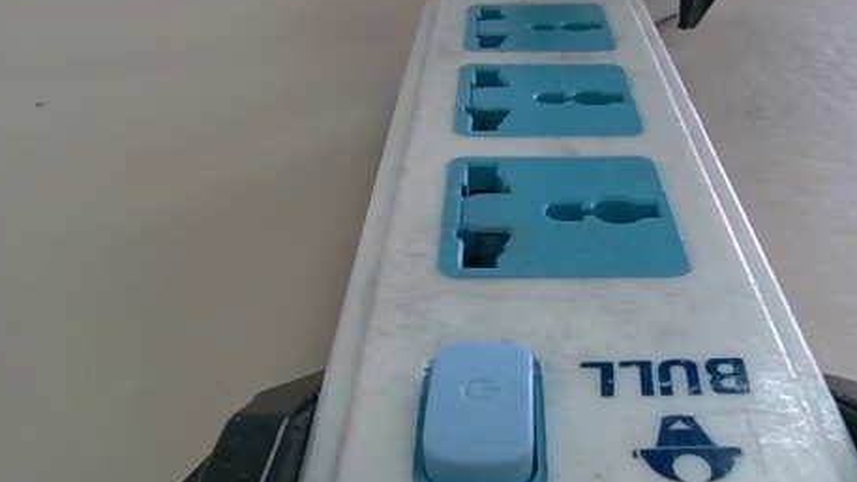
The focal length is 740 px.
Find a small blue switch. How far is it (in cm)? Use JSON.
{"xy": [479, 421], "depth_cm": 6.9}
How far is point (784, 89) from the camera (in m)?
0.212
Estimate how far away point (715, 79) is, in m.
0.216
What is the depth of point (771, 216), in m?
0.162
